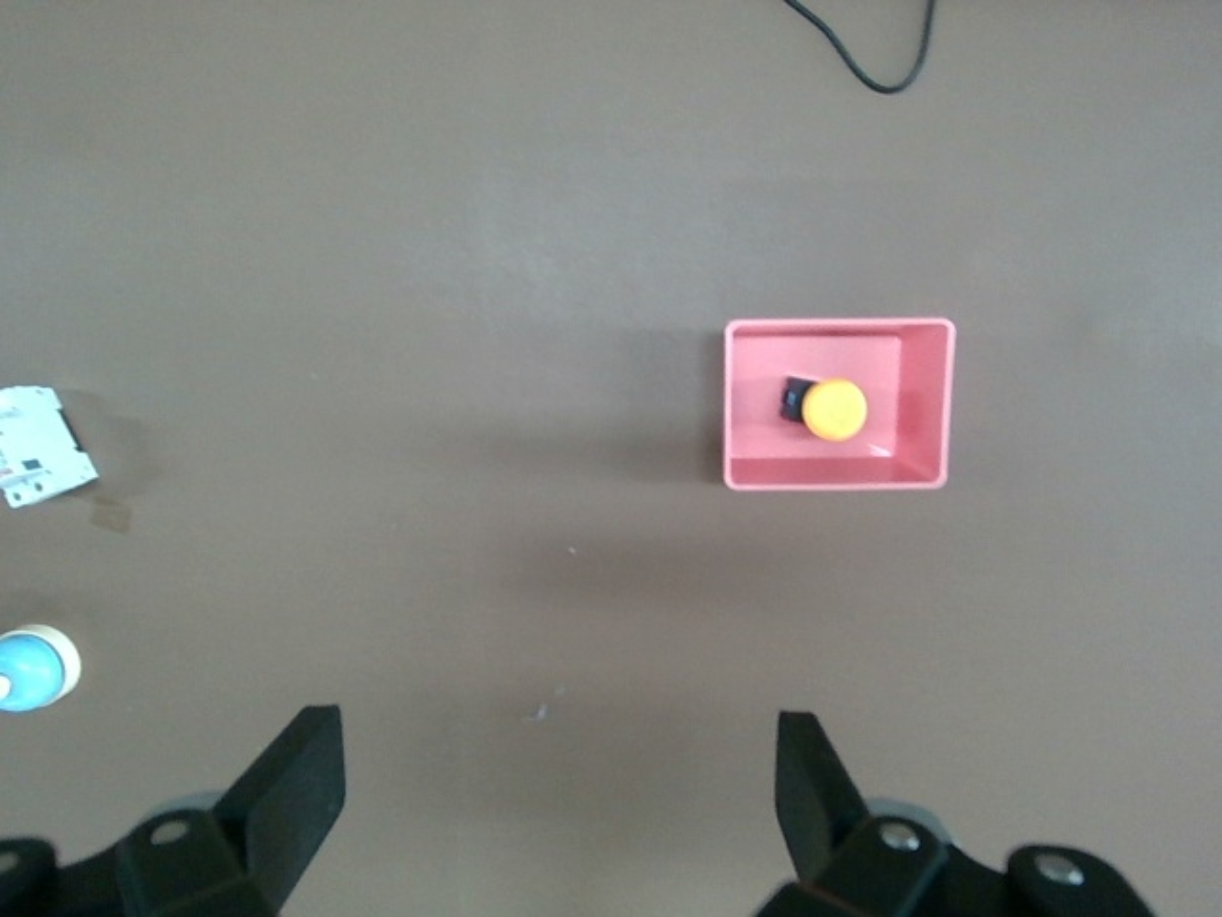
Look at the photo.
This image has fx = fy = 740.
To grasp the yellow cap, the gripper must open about 3.9 cm.
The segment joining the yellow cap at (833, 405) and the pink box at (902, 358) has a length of 11.0 cm.
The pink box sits 53.0 cm from the camera.
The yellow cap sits 45.7 cm from the camera.
